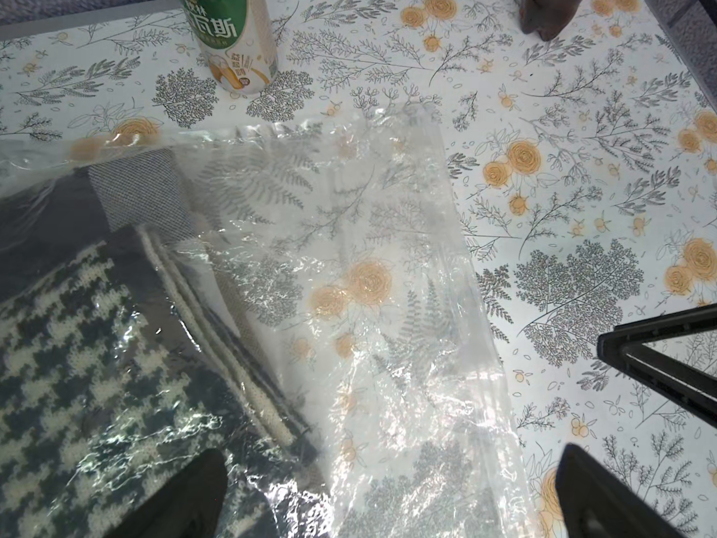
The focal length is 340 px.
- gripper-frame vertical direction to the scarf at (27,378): down
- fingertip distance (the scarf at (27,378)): 202 mm
